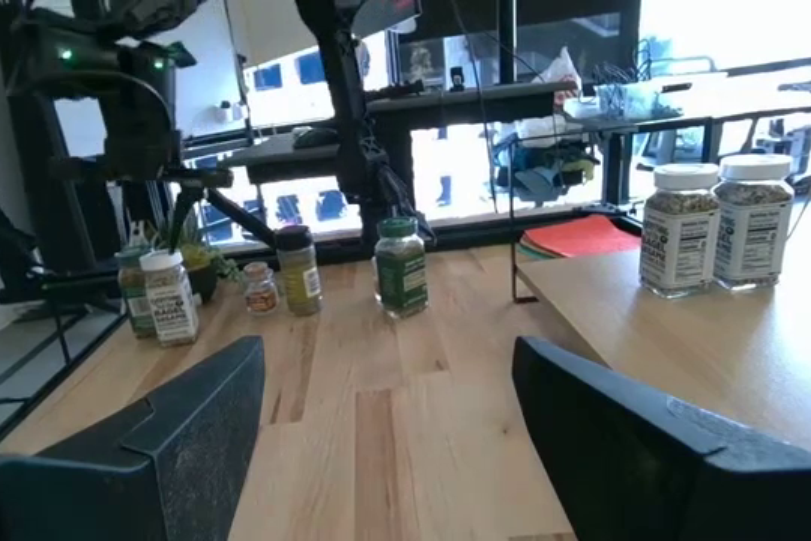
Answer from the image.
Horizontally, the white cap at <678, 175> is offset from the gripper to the right.
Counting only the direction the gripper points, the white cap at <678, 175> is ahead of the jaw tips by 29.6 centimetres.
